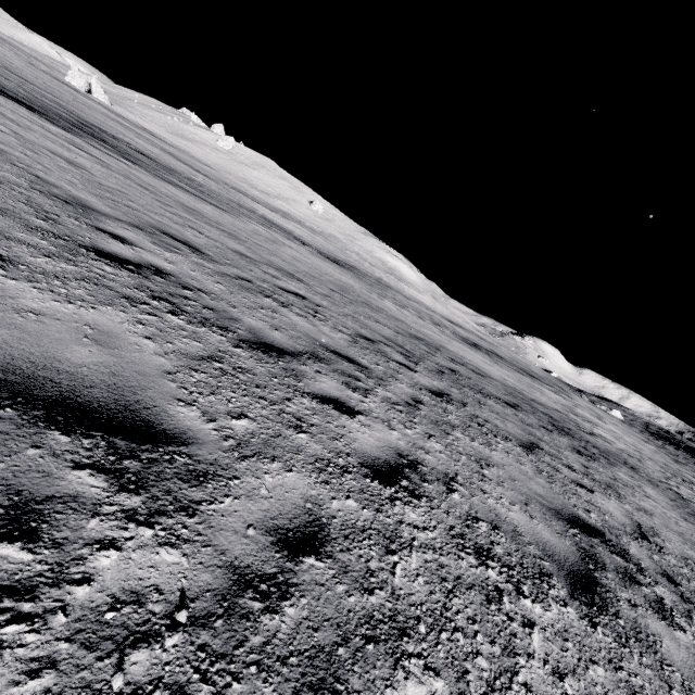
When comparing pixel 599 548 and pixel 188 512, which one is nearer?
pixel 188 512

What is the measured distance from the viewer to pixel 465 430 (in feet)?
19.2

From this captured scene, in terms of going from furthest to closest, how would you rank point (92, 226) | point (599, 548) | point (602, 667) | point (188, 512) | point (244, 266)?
point (244, 266) → point (92, 226) → point (599, 548) → point (602, 667) → point (188, 512)

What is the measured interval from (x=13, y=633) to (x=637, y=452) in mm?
28657

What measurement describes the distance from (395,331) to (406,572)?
9918 mm

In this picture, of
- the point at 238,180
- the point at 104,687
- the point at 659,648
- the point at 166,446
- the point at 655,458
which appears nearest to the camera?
the point at 104,687

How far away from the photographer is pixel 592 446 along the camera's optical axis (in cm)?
1259

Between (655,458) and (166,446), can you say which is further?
(655,458)

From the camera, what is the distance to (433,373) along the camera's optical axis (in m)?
8.92

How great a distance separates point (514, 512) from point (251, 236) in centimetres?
1330

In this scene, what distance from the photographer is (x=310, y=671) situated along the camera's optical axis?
1458mm

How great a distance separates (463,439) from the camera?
537 cm

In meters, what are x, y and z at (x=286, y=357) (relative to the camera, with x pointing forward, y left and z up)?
(4.45, 0.78, -0.13)

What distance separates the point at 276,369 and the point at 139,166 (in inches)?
617

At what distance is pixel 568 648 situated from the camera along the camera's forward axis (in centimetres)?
243

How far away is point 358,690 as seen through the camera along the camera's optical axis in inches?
58.9

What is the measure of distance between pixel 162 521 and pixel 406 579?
151 cm

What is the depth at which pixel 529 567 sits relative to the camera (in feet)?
10.2

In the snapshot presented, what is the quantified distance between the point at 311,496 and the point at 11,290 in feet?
9.05

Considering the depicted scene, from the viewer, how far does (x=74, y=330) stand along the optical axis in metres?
2.63

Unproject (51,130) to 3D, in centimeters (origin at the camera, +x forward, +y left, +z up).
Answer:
(1071, 912, 668)

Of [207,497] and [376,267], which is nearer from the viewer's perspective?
[207,497]

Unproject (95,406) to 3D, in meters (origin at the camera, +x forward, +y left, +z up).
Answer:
(2.09, 1.52, -0.36)
